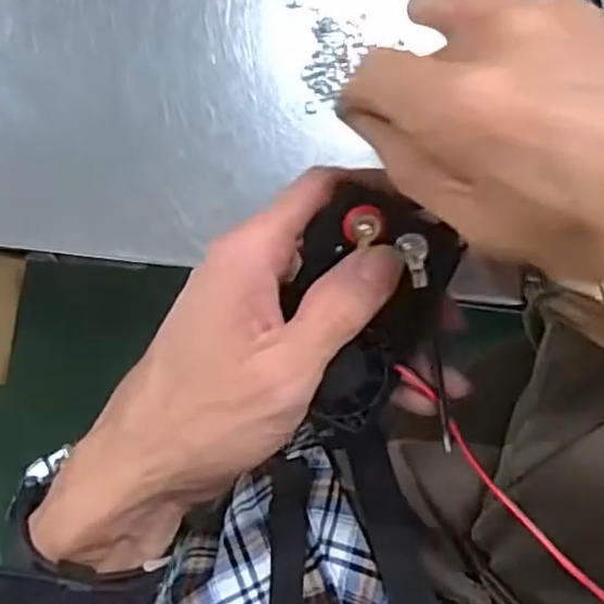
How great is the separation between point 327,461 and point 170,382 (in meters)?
0.260

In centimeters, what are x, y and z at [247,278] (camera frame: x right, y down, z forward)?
(-1.9, -0.8, 23.4)

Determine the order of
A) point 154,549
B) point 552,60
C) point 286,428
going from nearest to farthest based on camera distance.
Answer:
point 552,60 < point 286,428 < point 154,549

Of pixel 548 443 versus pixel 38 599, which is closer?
pixel 38 599

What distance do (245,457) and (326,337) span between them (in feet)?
0.154

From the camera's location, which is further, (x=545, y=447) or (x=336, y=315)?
(x=545, y=447)

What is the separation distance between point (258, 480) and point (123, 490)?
0.277 meters

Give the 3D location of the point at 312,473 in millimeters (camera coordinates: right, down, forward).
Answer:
(5, 112, 466)

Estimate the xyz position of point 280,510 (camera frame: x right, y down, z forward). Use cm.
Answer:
(-1.5, 13.4, 46.0)

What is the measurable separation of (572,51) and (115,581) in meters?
0.230

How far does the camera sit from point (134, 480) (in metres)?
0.227

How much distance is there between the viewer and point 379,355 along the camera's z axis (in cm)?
26.5

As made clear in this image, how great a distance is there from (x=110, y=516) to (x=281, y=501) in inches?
9.58

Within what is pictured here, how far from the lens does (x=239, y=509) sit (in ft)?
1.565

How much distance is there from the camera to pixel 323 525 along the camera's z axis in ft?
1.437

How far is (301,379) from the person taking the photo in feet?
0.733

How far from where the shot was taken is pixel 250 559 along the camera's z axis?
44.5 cm

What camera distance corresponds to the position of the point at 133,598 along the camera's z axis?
0.859 ft

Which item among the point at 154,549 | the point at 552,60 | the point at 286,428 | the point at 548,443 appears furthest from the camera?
the point at 548,443

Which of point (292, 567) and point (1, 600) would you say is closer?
point (1, 600)

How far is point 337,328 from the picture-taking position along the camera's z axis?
0.231m

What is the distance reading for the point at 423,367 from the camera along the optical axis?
0.886 ft

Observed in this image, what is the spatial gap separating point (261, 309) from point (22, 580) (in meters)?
0.125
